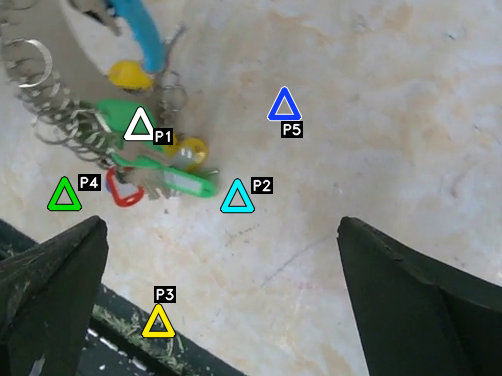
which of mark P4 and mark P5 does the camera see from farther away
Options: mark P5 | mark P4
mark P4
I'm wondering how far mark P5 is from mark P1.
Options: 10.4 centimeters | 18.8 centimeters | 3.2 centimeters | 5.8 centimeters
10.4 centimeters
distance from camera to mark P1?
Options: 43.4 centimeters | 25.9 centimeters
25.9 centimeters
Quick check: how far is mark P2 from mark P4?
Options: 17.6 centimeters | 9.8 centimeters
17.6 centimeters
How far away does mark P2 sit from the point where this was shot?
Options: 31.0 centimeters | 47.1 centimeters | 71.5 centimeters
31.0 centimeters
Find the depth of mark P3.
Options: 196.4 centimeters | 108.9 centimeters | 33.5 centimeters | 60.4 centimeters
33.5 centimeters
